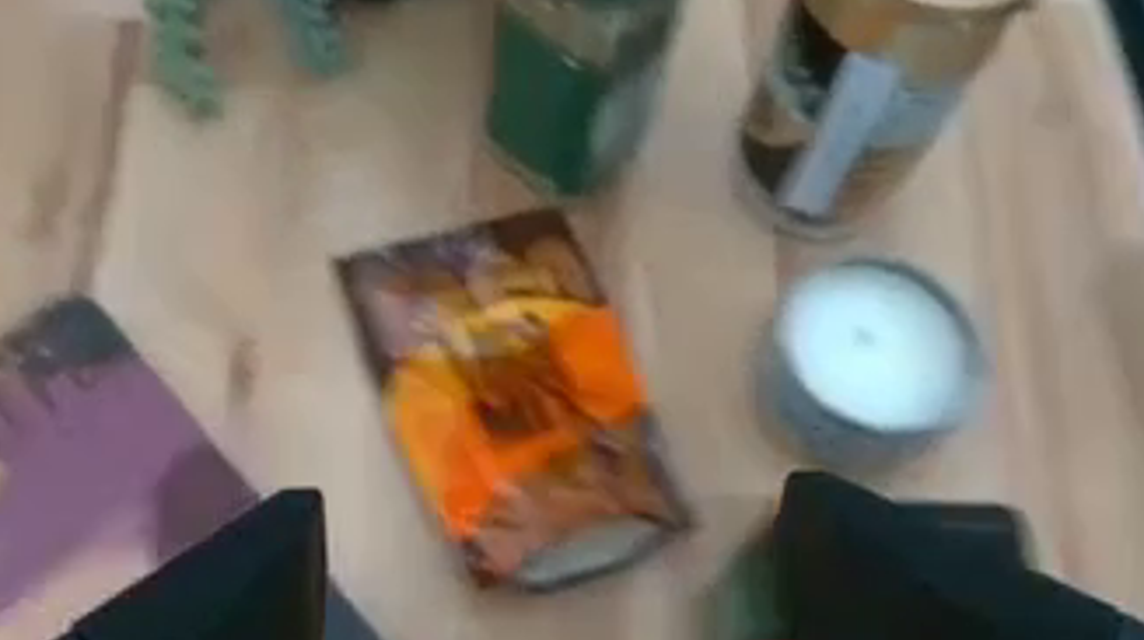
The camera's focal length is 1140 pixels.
> If a person looks straight into the lens, is the tan-topped jar seen at <883, 26> on their left side relative to the orange packet seen at <512, 396>?
Yes
> If the tan-topped jar seen at <883, 26> were pushed toward the left edge of the photo, would it get horizontally farther from the orange packet seen at <512, 396>?
No
